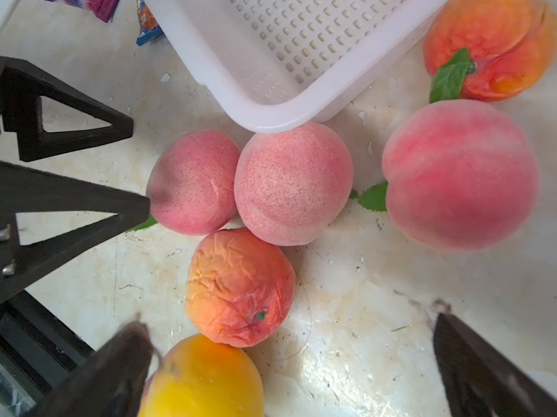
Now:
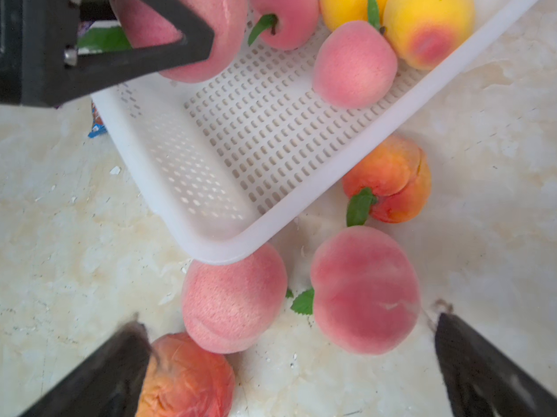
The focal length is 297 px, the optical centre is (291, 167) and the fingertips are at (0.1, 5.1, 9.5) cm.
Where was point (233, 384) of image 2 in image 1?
[293, 280]
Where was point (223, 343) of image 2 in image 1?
[281, 231]
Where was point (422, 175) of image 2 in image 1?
[548, 24]
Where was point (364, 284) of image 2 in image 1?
[463, 157]
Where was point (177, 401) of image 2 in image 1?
[235, 285]
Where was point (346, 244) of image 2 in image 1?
[435, 114]
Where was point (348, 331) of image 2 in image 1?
[437, 217]
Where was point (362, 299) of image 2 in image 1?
[460, 175]
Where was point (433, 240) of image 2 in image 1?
[549, 128]
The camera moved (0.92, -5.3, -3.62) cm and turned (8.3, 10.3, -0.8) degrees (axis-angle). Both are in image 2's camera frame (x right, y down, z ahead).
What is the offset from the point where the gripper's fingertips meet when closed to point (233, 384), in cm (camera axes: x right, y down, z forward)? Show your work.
Same point in image 1: (293, 280)
Lens distortion: small, but non-square pixels can throw off triangulation
Depth ≈ 22.8 cm
Right of the camera ≈ -4.5 cm
Down from the camera ≈ 15.6 cm
Offset = (right, down, depth) − fingertips = (-4.5, 15.6, 22.8) − (0.1, 5.1, 9.5) = (-4.6, 10.5, 13.3) cm
Is that point where the fingertips would close? no
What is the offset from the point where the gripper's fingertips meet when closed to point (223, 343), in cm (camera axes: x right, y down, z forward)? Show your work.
Same point in image 1: (281, 231)
Lens distortion: small, but non-square pixels can throw off triangulation
Depth ≈ 20.9 cm
Right of the camera ≈ -4.8 cm
Down from the camera ≈ 11.6 cm
Offset = (right, down, depth) − fingertips = (-4.8, 11.6, 20.9) − (0.1, 5.1, 9.5) = (-4.9, 6.5, 11.4) cm
Is that point where the fingertips would close? no
